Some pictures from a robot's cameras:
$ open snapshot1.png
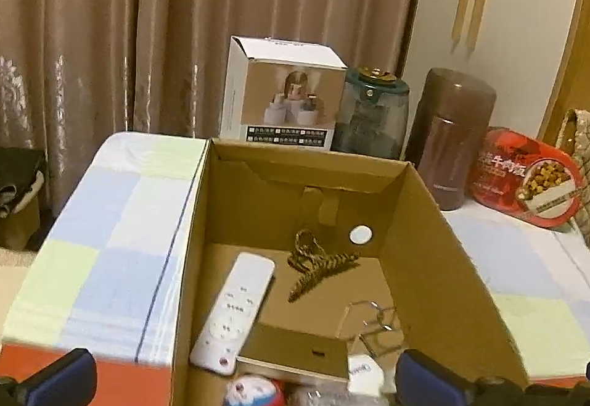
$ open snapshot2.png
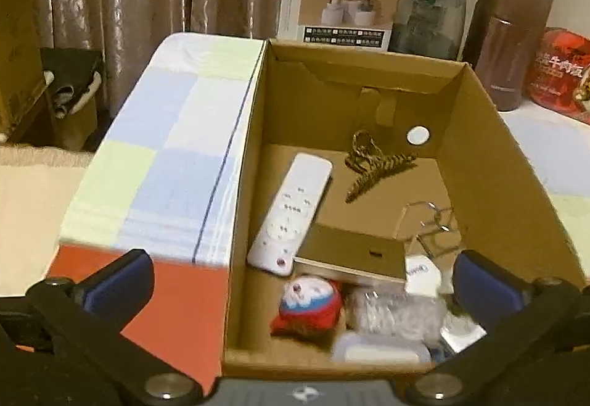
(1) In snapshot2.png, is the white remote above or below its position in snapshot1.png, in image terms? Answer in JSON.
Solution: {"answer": "above"}
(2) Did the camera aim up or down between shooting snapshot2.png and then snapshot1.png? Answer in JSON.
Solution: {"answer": "up"}
